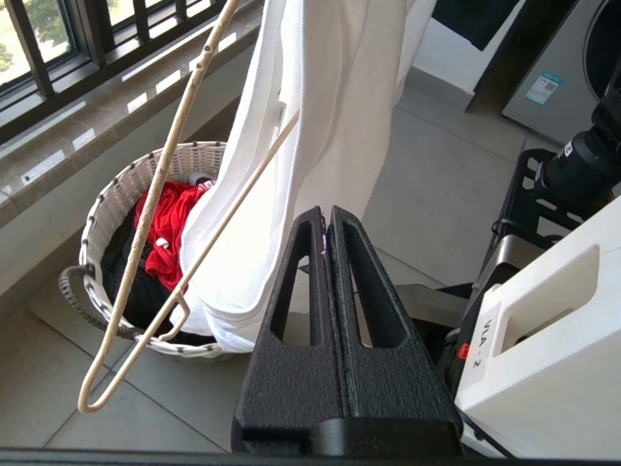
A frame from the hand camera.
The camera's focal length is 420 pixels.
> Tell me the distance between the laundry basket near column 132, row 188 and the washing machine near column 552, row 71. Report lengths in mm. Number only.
1301
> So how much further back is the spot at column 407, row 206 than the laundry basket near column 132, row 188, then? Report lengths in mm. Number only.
521
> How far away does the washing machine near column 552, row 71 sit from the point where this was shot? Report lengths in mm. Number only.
1339
